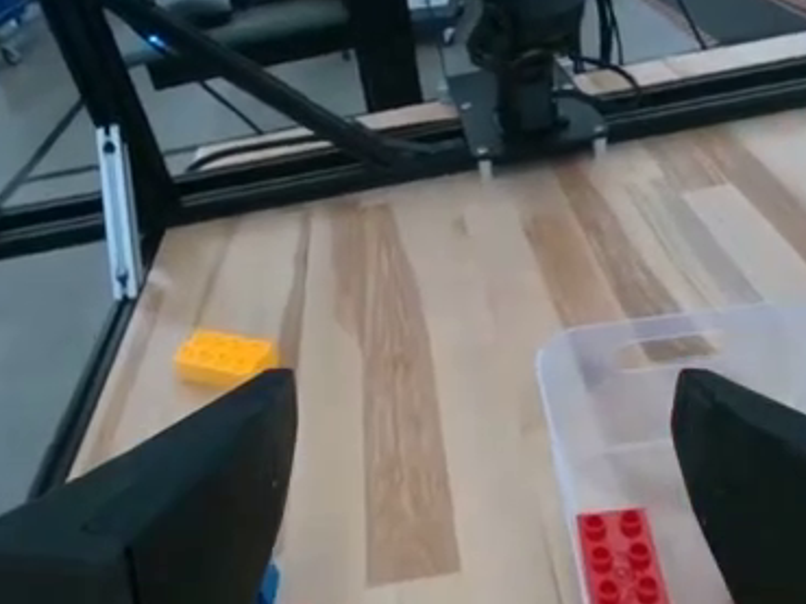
- Give the horizontal offset in the image from the fingertips to the yellow block at (221, 356). In millimetres, please. Roughly is fine.
- 143 millimeters left.
- Teleop check — nudging the hand 180 millimeters forward, would it still be short of the yellow block at (221, 356)? Reply YES or NO.
- YES.
